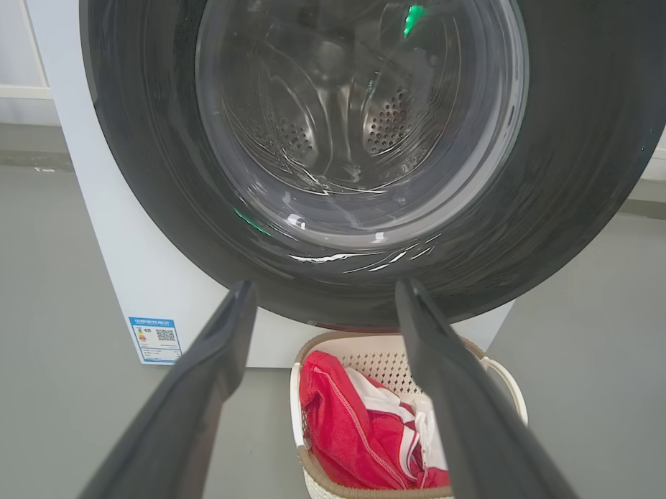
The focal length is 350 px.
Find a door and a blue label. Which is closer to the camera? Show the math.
Door: pixel (585, 126), depth ≈ 30.4 cm
Blue label: pixel (156, 337), depth ≈ 57.6 cm
Depths: 30.4 < 57.6
Closer: door
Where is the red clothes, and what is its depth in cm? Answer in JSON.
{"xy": [347, 427], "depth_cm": 46.2}
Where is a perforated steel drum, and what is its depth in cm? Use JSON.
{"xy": [390, 115], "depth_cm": 41.8}
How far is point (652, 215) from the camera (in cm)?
141.2
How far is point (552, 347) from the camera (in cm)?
78.1
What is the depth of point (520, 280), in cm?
37.6
